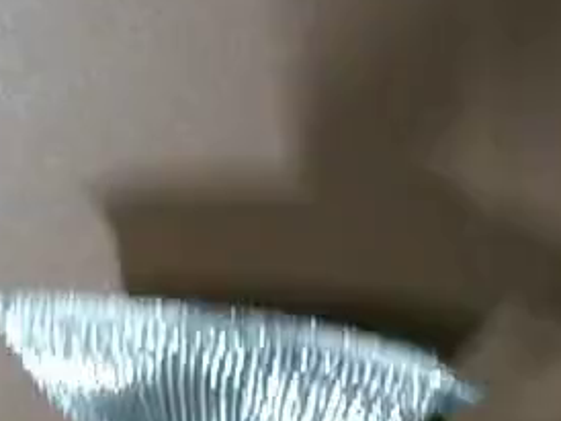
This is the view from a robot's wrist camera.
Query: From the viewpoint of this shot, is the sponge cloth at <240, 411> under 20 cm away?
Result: Yes.
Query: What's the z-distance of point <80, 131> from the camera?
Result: Roughly 14.8 cm.
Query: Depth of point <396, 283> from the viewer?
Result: Roughly 16.4 cm.
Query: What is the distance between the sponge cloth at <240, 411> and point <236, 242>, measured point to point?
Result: Roughly 3.5 cm.
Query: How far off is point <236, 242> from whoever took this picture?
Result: Roughly 16.2 cm.
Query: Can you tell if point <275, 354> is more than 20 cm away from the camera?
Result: No.
